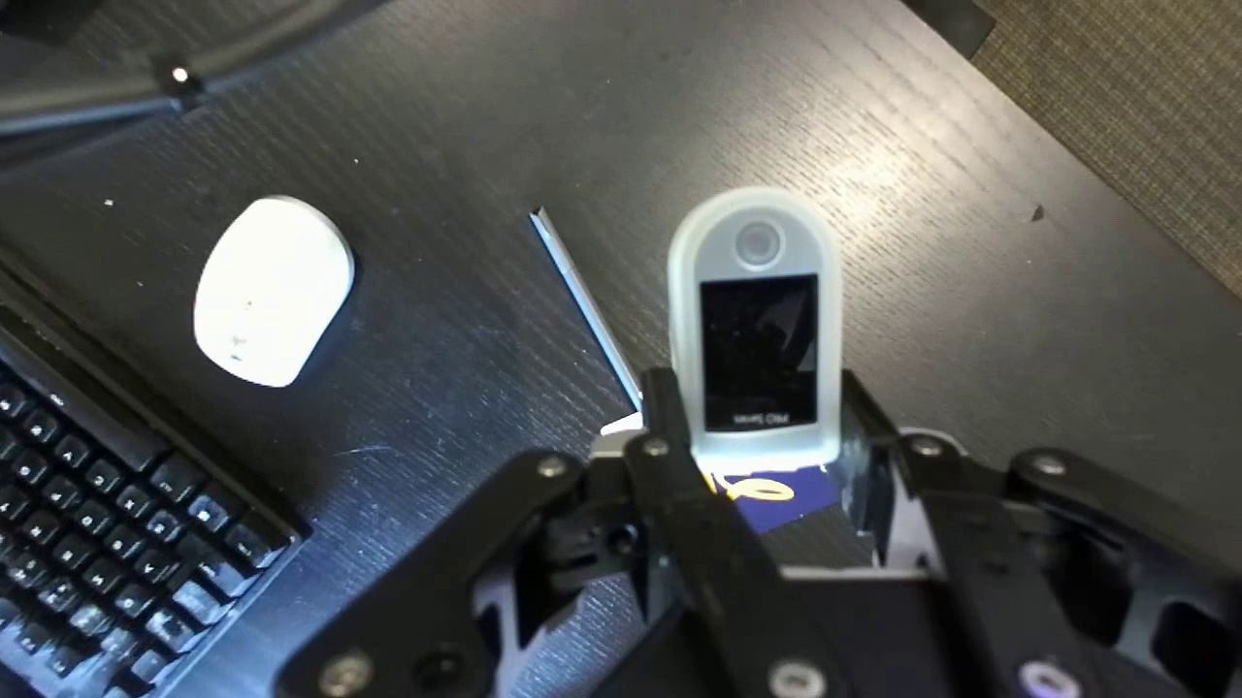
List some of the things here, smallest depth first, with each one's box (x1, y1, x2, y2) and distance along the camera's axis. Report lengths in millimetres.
1. black keyboard: [0, 270, 307, 698]; 355 mm
2. white computer mouse: [194, 196, 354, 387]; 356 mm
3. thin silver stick: [530, 207, 641, 410]; 385 mm
4. purple card: [704, 466, 840, 533]; 399 mm

